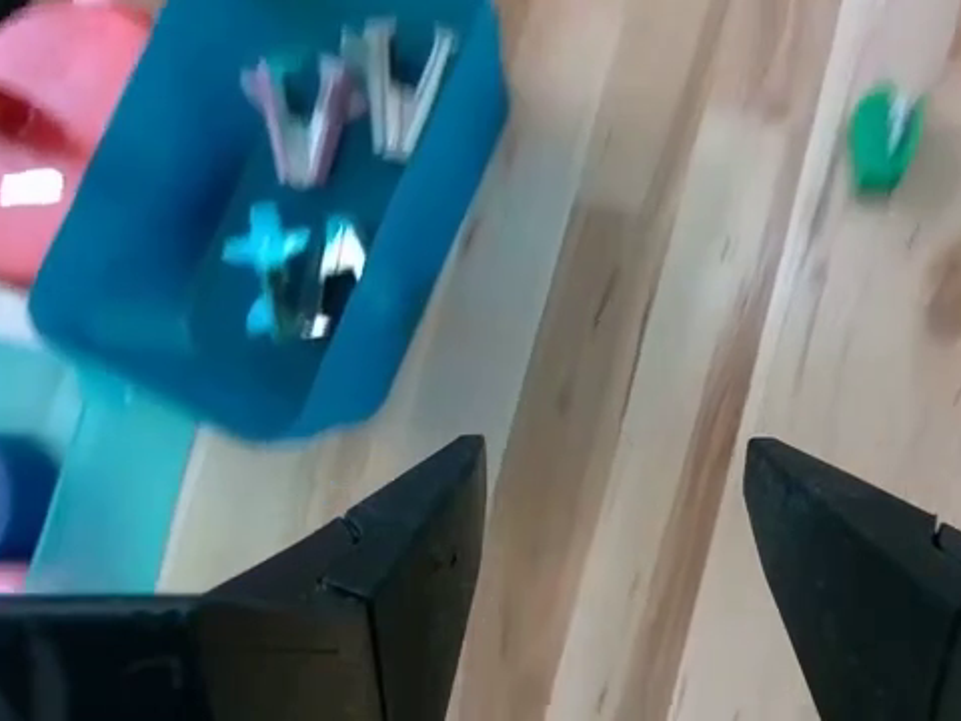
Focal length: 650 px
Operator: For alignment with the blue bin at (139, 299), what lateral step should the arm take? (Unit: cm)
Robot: Something like 19.4 cm left.
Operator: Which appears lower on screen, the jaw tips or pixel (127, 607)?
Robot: Pixel (127, 607) is lower in the image.
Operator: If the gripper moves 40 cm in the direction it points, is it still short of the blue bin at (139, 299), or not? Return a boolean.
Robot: False
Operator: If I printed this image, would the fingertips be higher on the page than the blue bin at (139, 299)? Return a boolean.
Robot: False.
